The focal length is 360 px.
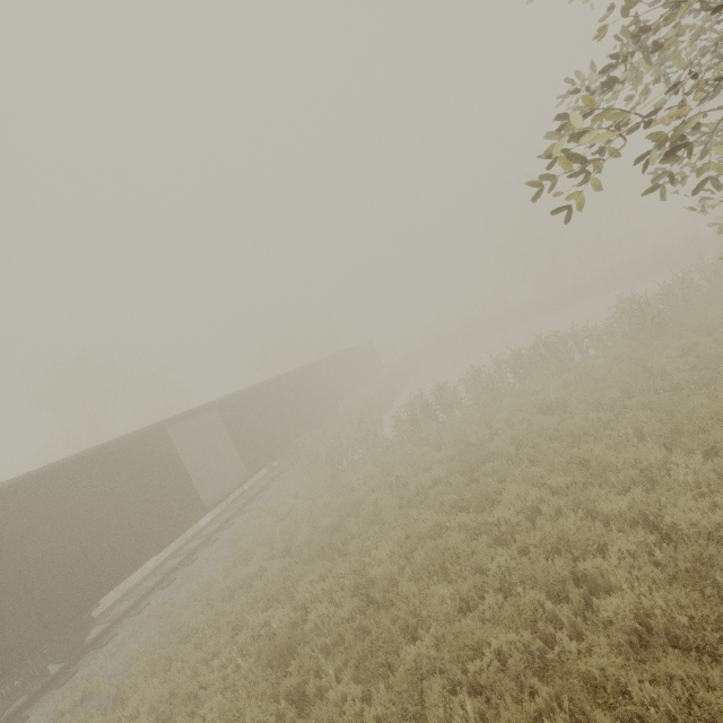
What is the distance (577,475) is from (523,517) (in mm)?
1356

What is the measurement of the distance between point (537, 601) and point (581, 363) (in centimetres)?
1181

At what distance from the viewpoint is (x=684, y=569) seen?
4.30 m

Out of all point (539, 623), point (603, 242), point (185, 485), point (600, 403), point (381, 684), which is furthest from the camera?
point (603, 242)

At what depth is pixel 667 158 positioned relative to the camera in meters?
3.58

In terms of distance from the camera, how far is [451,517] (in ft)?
27.5

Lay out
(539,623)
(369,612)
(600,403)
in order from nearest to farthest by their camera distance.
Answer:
(539,623) → (369,612) → (600,403)

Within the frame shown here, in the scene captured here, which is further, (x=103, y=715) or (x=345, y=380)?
(x=345, y=380)

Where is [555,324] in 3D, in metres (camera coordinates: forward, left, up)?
(29.89, -16.02, 3.04)

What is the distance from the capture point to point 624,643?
4.24 m

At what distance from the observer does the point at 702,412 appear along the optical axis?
23.1ft

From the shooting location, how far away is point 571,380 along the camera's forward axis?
1321cm

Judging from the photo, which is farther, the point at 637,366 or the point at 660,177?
the point at 637,366

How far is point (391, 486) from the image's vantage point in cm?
1172

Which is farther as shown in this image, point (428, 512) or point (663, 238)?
point (663, 238)

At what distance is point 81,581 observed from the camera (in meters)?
9.27
